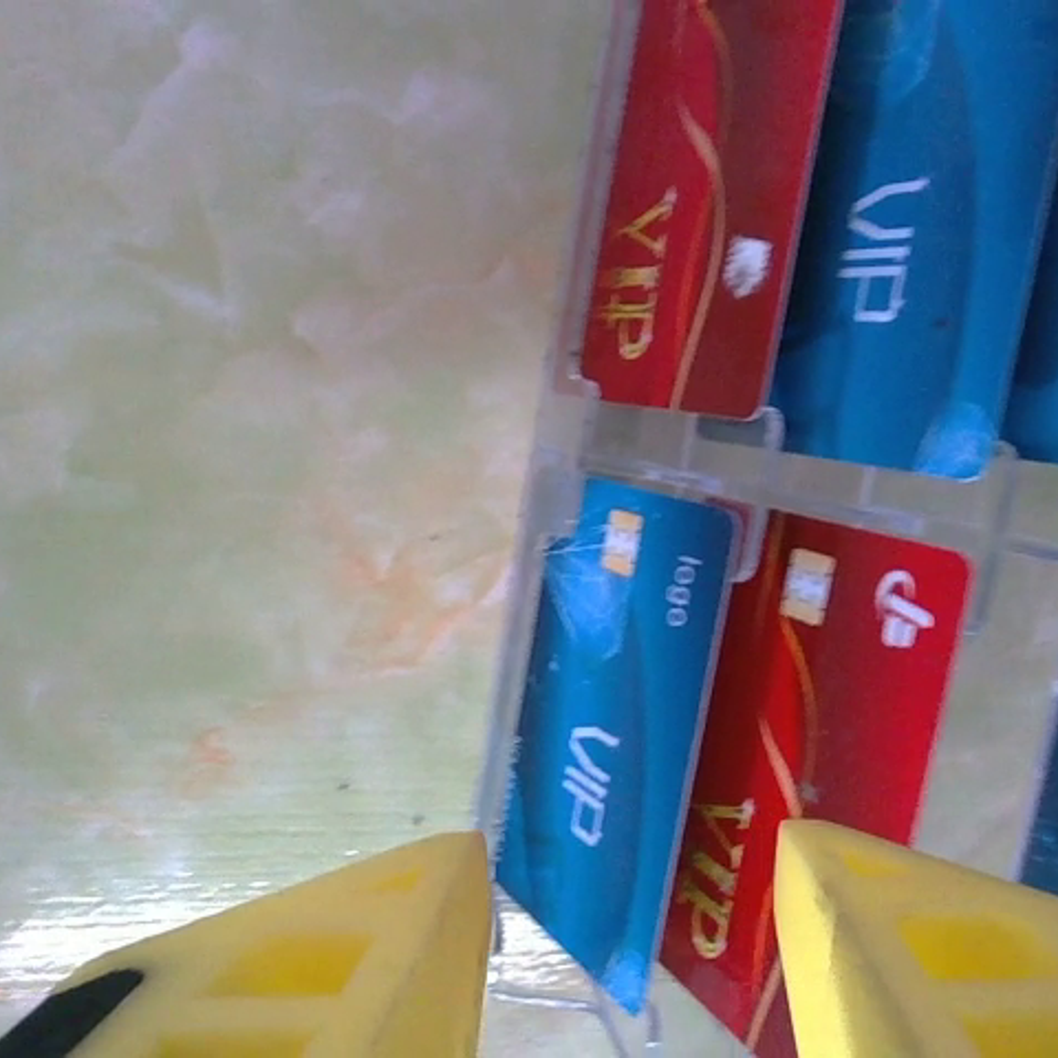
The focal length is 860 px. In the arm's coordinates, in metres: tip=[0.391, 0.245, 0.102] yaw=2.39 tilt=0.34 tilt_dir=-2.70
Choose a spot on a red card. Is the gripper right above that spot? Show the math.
Red card: at (843, 629)
Going straight down, the gripper lands at: (586, 703)
Gap right in the image ≈ 0.036 m
Gap up in the image ≈ 0.017 m
Image right, in the arm's axes = (cos(yaw), sin(yaw)) = (cos(2.39), sin(2.39)) = (-0.731, 0.683)
Image up, in the arm's axes = (-sin(yaw), cos(yaw)) = (-0.683, -0.731)
Move = gap right × image right + gap up × image up = 0.036 × (-0.731, 0.683) + 0.017 × (-0.683, -0.731) = (-0.038, 0.012) m
Goal = tip + move = (0.391, 0.245) + (-0.038, 0.012) = (0.353, 0.257) m
Length of the move = √((-0.038)² + 0.012²) = 0.040 m
Lined up (within 0.02 m)? 0.040 ≥ 0.02, so no
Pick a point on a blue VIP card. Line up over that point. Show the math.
Blue VIP card: at (638, 583)
Going straight down, the gripper lands at: (586, 703)
Gap right in the image ≈ 0.010 m
Gap up in the image ≈ 0.022 m
Image right, in the arm's axes = (cos(yaw), sin(yaw)) = (cos(2.39), sin(2.39)) = (-0.731, 0.683)
Image up, in the arm's axes = (-sin(yaw), cos(yaw)) = (-0.683, -0.731)
Move = gap right × image right + gap up × image up = 0.010 × (-0.731, 0.683) + 0.022 × (-0.683, -0.731) = (-0.022, -0.009) m
Goal = tip + move = (0.391, 0.245) + (-0.022, -0.009) = (0.369, 0.236) m
Length of the move = √((-0.022)² + (-0.009)²) = 0.024 m
Lined up already (within 0.02 m)? 0.024 ≥ 0.02, so no
